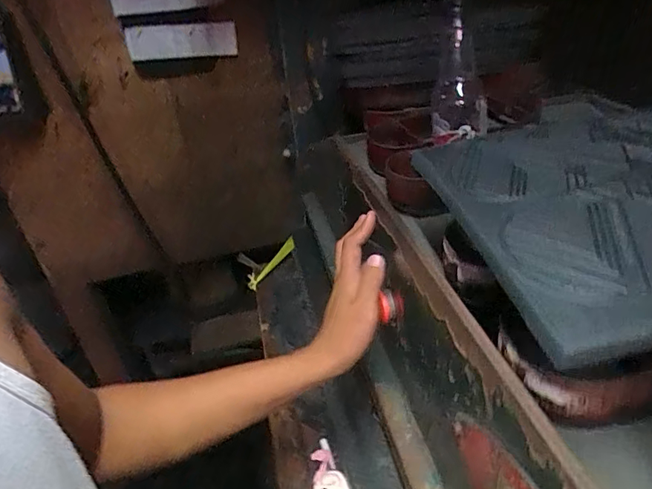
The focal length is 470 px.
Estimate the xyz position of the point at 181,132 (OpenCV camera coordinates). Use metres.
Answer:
(-0.324, -0.252, 1.043)

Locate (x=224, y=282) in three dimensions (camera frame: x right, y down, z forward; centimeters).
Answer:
(-28.0, 10.4, 129.0)

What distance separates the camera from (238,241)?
1.228 meters

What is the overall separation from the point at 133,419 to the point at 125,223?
0.764 m

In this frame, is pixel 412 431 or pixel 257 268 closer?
pixel 412 431

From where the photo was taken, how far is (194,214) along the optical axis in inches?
49.23

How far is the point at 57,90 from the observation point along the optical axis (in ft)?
2.954

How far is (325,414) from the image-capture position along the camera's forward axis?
62.6 cm

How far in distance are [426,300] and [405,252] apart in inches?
2.07

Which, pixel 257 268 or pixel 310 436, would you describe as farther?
pixel 257 268

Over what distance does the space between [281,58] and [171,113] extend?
29.2 centimetres

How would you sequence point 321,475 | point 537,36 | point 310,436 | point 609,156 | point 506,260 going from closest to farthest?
point 506,260
point 609,156
point 537,36
point 321,475
point 310,436

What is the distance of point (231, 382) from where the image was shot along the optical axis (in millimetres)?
455

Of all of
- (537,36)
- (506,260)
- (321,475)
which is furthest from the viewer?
(321,475)

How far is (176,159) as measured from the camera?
1094mm

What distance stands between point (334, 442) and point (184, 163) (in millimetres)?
789

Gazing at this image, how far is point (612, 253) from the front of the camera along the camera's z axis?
24.3 centimetres

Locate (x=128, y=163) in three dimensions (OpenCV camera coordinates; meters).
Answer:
(-0.423, -0.173, 0.997)

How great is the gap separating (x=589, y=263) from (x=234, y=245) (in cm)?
106.9

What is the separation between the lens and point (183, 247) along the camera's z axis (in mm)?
1304

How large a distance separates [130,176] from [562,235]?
0.947 meters

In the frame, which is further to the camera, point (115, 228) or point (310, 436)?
point (115, 228)

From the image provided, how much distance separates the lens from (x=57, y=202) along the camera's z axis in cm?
105.0
